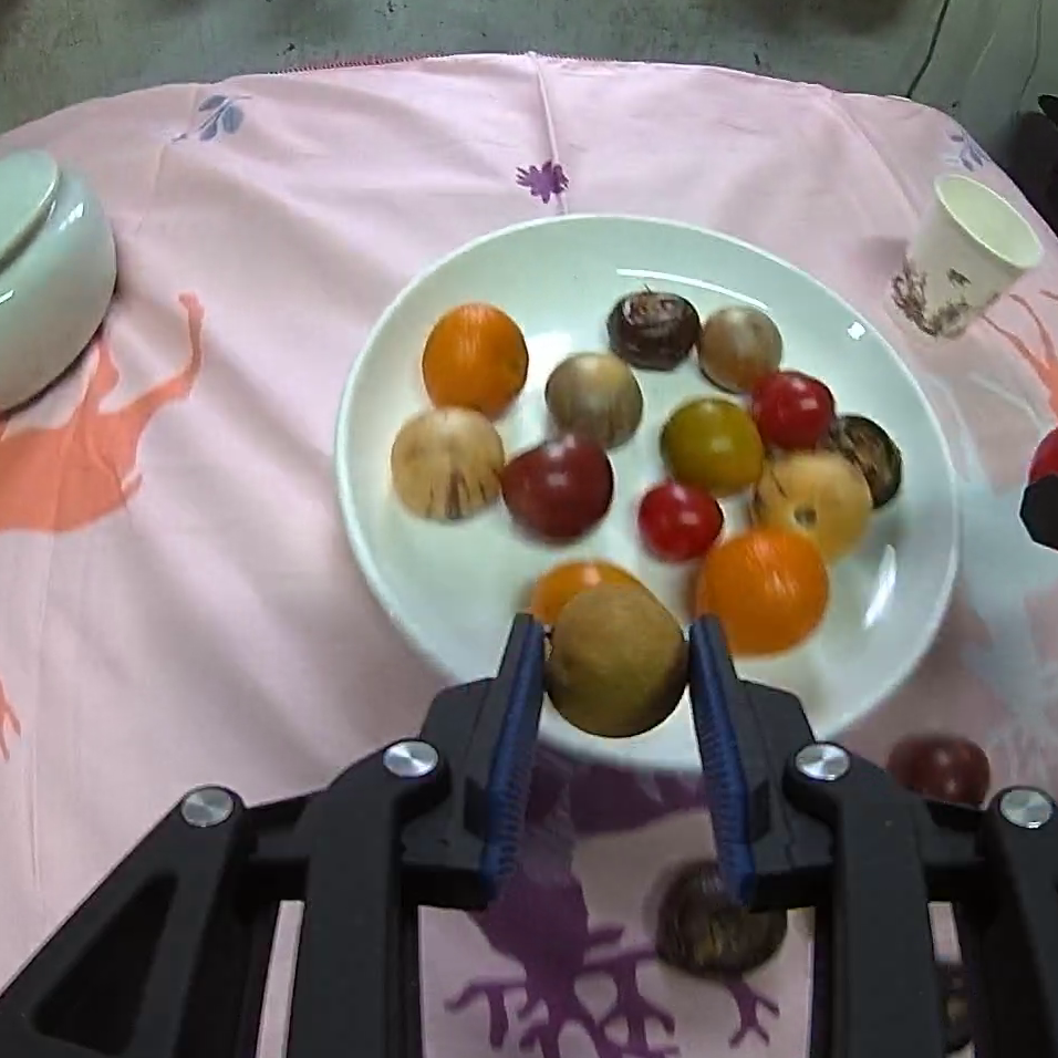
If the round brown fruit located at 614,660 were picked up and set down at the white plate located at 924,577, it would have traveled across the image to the right.
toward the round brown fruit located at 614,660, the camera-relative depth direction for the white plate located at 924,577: closer
